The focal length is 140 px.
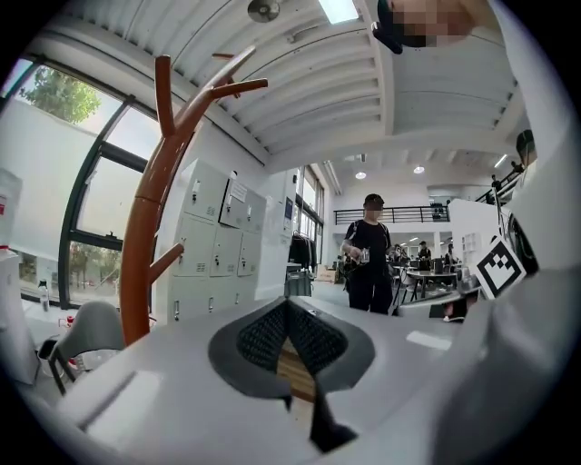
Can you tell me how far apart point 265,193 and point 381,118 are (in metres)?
2.065

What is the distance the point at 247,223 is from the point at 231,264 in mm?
432

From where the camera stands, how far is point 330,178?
21.481 ft

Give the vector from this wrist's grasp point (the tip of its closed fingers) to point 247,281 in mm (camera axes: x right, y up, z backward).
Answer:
(-420, -485, -1224)

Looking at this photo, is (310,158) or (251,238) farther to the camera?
(310,158)

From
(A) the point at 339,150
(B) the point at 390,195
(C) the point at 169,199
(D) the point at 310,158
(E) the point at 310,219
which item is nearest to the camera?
(C) the point at 169,199

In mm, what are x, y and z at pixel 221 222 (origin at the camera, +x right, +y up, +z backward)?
(-551, 66, -1075)

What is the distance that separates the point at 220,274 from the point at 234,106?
78.33 inches

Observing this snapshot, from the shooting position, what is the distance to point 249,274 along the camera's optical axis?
1.360 metres

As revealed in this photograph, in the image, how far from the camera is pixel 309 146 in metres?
1.897

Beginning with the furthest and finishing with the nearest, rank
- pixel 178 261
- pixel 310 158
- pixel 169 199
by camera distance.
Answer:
pixel 310 158 > pixel 169 199 > pixel 178 261

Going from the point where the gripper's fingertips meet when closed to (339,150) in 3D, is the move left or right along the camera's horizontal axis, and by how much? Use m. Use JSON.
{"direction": "right", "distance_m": 0.725}

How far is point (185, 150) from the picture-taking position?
1305mm

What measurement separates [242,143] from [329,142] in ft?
4.130

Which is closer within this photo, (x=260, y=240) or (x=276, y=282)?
(x=260, y=240)

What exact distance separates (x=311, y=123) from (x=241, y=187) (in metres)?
1.339

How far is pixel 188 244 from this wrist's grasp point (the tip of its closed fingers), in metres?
1.024

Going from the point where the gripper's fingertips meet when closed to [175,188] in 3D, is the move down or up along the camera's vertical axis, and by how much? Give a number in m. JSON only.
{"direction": "up", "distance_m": 0.459}

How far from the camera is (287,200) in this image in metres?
3.030

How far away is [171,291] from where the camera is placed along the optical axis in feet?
2.345

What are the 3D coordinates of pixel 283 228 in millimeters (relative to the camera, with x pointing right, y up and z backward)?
(-75, 33, -2833)

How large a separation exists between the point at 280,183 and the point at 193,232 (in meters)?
2.207

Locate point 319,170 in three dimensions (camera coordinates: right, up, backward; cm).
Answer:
(142.0, 267.1, -574.7)

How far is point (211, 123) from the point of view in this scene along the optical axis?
135.1 centimetres

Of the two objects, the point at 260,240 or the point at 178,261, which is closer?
the point at 178,261

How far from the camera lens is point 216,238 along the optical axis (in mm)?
1052

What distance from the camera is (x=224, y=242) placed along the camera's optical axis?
111.8 cm
